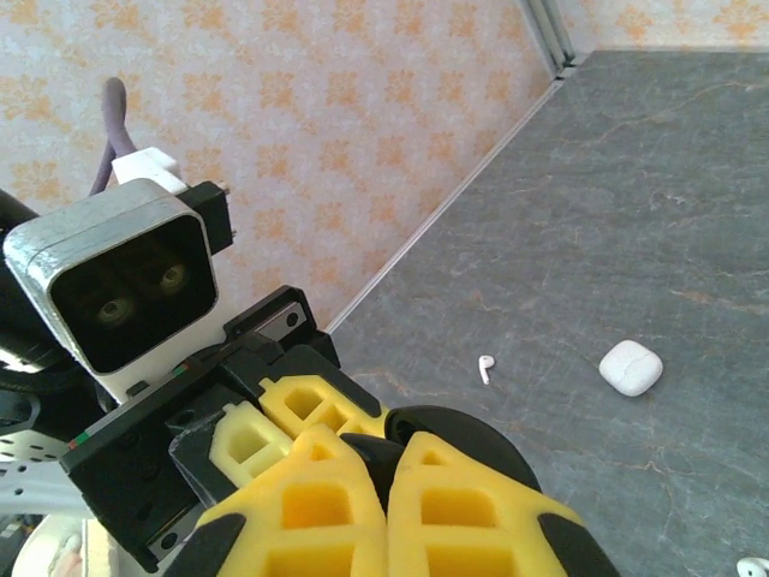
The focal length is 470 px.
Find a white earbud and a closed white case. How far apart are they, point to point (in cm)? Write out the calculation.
White earbud: at (484, 367), depth ≈ 52.3 cm
Closed white case: at (632, 367), depth ≈ 41.2 cm
Difference across the image ≈ 11.0 cm
Depth difference = 52.3 - 41.2 = 11.1 cm
Distance = √(difference across the image² + depth difference²) = √(11.0² + 11.1²) = 15.6 cm
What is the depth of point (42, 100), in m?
0.524
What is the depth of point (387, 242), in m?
0.815
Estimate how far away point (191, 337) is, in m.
0.166
